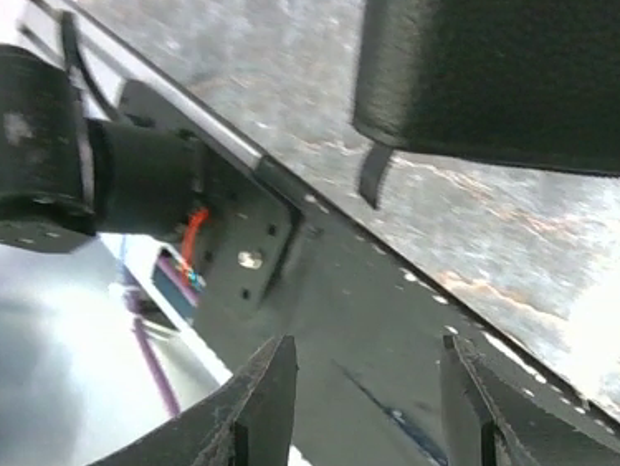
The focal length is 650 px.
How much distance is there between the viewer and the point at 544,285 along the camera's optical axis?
24.3 centimetres

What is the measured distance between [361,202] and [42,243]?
6.28 inches

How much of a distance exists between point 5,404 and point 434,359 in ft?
1.595

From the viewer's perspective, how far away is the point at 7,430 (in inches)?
24.04

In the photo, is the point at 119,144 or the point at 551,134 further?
the point at 119,144

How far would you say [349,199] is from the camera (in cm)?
31.9

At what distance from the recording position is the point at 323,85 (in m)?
0.336

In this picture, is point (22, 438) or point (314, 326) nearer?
point (314, 326)

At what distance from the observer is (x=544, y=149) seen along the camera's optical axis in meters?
0.132

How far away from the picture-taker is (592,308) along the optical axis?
22.9 cm

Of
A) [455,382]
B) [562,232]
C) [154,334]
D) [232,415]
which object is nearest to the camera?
[232,415]

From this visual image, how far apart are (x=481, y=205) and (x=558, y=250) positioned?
0.127 ft

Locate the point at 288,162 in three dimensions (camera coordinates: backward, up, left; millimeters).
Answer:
(-352, 37, 11)

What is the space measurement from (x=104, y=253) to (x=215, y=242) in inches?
5.89

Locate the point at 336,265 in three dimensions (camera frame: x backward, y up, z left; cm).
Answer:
(-32.1, -1.6, -1.4)

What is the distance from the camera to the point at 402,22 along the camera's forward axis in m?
0.124

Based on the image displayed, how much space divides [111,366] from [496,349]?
1.033ft

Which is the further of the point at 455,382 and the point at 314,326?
the point at 314,326

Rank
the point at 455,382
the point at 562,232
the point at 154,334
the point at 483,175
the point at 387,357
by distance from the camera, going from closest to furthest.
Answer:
the point at 455,382, the point at 562,232, the point at 483,175, the point at 387,357, the point at 154,334

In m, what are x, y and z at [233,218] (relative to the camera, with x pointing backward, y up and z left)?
(-0.367, 0.008, 0.041)

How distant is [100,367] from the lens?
0.490 meters

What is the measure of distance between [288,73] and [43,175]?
0.134 meters

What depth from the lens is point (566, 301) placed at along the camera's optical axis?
23.6 centimetres
